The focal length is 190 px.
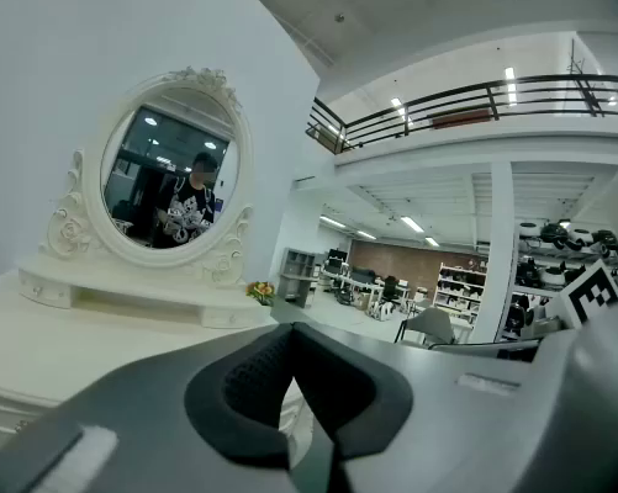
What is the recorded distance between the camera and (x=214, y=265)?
583 mm

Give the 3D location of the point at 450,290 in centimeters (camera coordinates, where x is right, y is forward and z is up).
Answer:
(448.3, 513.7, -143.8)

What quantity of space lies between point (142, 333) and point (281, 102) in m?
0.959

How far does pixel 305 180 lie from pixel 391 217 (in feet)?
7.510

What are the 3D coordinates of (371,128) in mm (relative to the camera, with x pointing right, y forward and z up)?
(1221, 3049, 2201)

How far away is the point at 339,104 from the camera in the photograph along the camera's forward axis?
3.679 meters

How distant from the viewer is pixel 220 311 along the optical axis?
51.1 cm

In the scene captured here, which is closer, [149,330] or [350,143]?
[149,330]

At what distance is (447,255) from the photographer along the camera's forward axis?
5.089 metres

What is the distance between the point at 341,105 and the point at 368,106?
26.99 inches

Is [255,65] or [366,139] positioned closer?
[255,65]

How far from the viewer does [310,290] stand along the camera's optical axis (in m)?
4.286

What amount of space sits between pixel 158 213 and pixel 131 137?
0.845 ft

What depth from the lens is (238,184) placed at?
0.605m

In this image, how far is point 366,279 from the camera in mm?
5219

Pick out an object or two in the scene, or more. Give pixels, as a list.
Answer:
- tabletop (49, 338)

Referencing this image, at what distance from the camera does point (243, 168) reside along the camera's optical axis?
606 millimetres

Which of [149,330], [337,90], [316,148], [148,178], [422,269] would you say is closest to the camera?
[149,330]
